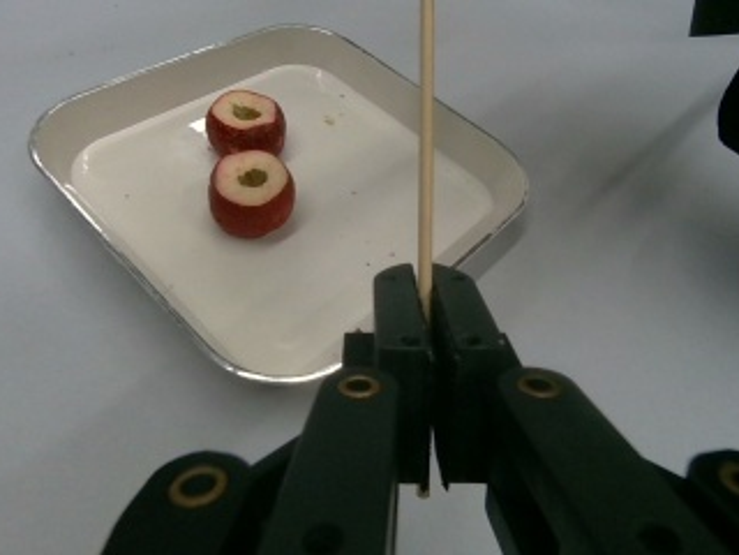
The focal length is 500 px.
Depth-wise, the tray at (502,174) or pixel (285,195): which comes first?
It's pixel (285,195).
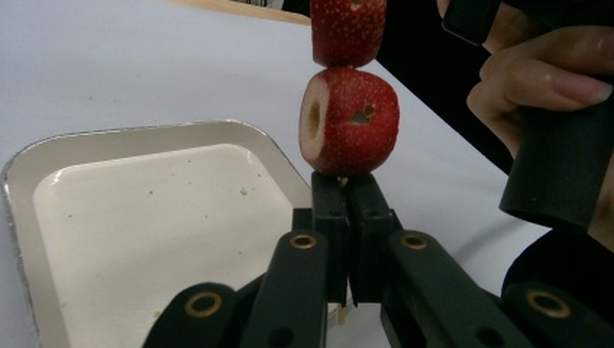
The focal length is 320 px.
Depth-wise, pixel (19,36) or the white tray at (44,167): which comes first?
It's the white tray at (44,167).
